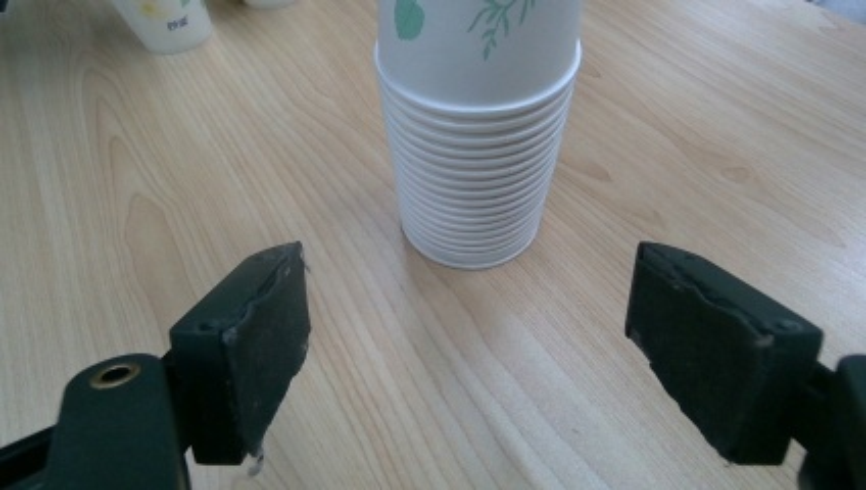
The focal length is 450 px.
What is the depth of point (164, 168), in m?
0.26
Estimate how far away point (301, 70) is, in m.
0.31
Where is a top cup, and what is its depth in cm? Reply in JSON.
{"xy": [472, 54], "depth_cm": 12.4}
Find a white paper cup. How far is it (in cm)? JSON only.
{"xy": [170, 23], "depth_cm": 31.7}
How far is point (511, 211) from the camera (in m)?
0.18
